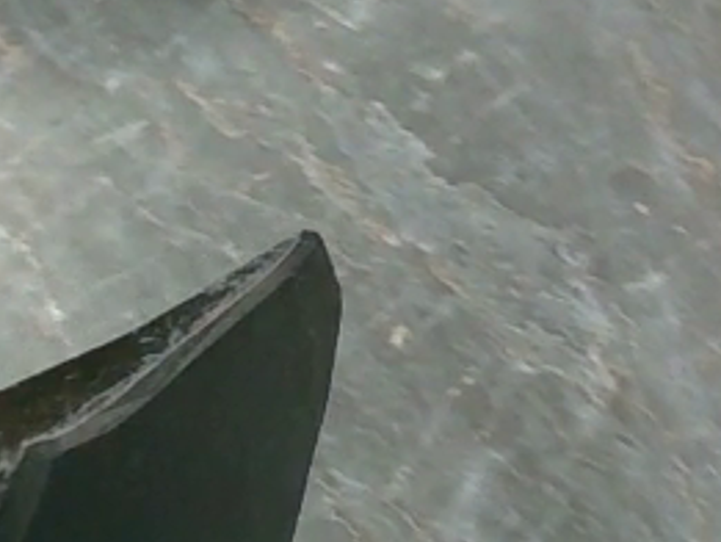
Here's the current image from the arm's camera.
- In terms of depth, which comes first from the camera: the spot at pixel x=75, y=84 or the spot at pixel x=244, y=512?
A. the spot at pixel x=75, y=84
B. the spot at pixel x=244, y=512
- B. the spot at pixel x=244, y=512
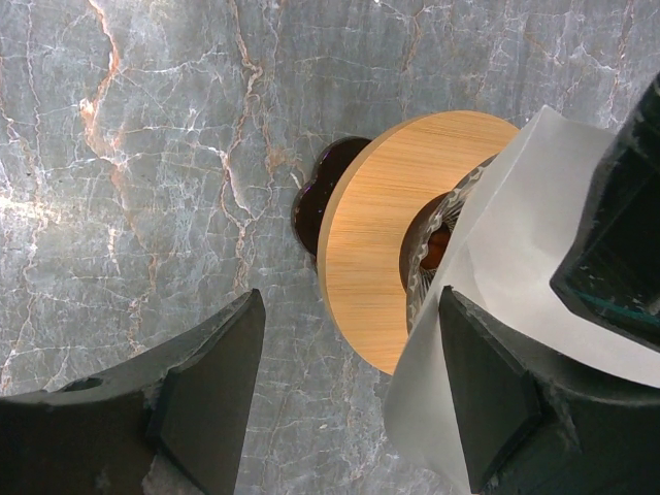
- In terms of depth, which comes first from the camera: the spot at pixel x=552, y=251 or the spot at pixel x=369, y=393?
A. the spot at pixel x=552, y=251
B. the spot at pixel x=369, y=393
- A. the spot at pixel x=552, y=251
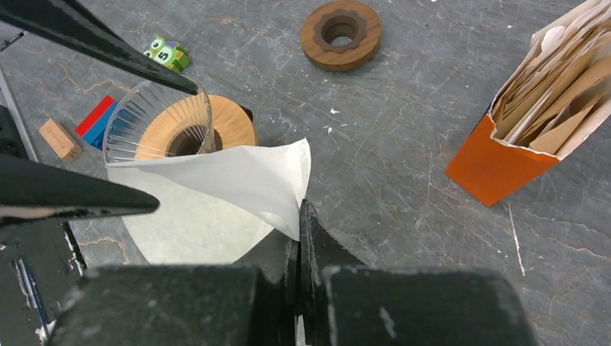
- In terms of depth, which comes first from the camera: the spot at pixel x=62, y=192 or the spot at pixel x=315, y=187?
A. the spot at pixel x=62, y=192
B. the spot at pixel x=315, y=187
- A. the spot at pixel x=62, y=192
